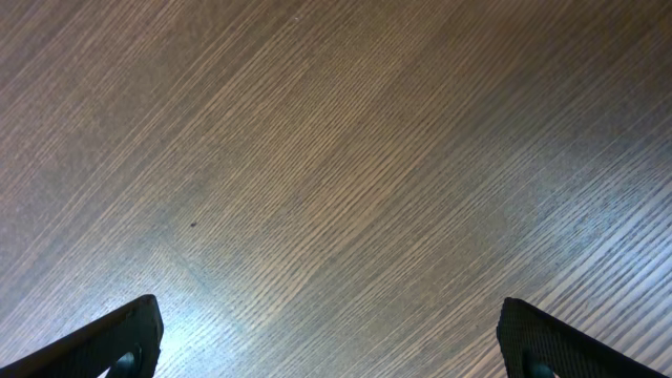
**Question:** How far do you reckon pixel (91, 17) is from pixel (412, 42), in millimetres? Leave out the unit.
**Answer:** 236

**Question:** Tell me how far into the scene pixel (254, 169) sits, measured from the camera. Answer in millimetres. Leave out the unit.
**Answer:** 242

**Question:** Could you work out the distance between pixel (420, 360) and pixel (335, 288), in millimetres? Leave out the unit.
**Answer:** 77

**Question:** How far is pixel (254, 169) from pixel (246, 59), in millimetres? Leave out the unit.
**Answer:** 78

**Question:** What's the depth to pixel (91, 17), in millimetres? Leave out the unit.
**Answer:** 252

